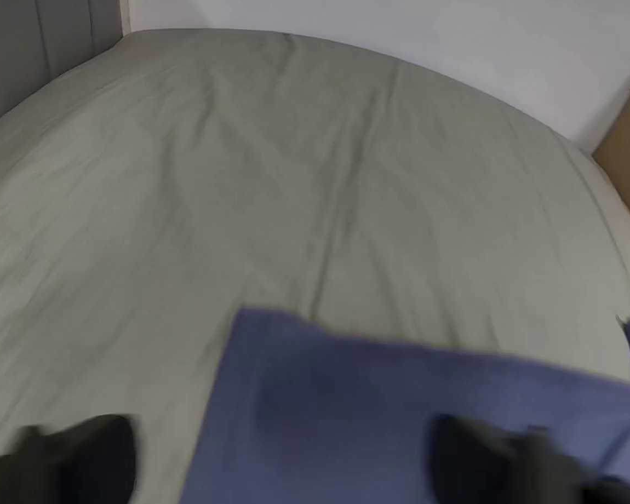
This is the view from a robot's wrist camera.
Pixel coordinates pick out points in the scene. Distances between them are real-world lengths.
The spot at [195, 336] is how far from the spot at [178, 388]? My estimate is 33 mm.
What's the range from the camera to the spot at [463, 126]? 477 mm.
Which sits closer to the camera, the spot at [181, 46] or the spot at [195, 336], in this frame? The spot at [195, 336].
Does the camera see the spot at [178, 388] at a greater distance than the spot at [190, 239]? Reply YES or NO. NO
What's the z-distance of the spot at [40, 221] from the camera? About 198 mm from the camera.
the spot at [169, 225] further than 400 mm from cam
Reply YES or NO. NO
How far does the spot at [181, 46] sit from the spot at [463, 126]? My estimate is 565 mm.
